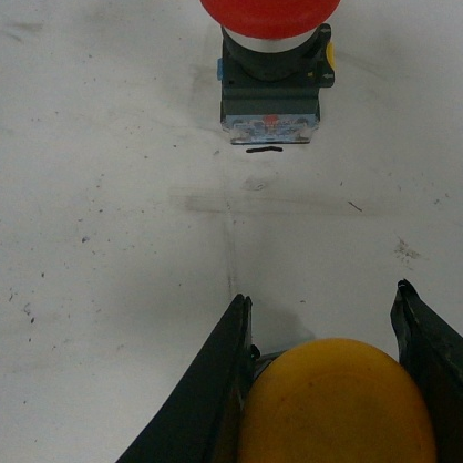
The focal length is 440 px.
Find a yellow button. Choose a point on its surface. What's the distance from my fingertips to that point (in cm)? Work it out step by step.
Where the fingertips would meet: at (303, 301), depth ~ 10.0 cm
Yellow button: at (332, 401), depth ~ 7.4 cm
Forward = object depth - fingertip depth = 7.4 - 10.0 = -2.6 cm
Right of the fingertips ~ 0.3 cm
Down from the fingertips ~ 1.1 cm
Total distance = sqrt(forward**2 + right**2 + down**2) = sqrt((-2.6)**2 + 0.3**2 + 1.1**2) = 2.8 cm
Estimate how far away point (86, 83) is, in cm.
18.5
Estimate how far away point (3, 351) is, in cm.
15.3
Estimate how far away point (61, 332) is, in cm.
15.5
